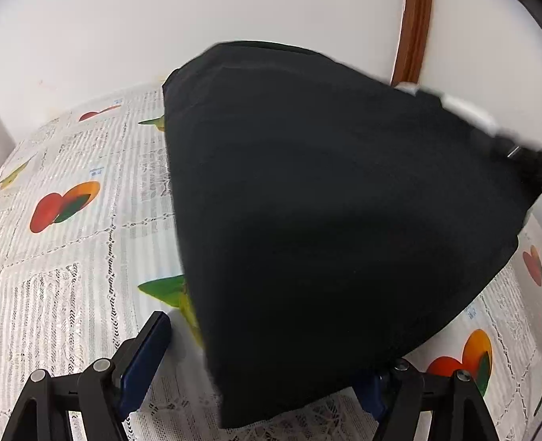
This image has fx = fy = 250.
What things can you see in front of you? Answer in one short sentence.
I can see a black piece of fabric, a white tablecloth with a fruit print, a brown wooden post and my two dark gripper fingers.
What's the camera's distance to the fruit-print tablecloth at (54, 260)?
5.2 inches
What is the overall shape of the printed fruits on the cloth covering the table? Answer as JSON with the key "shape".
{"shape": "round"}
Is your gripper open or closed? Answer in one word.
Open
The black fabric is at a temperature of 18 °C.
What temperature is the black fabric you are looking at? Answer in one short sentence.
The black fabric is at 18 °C.
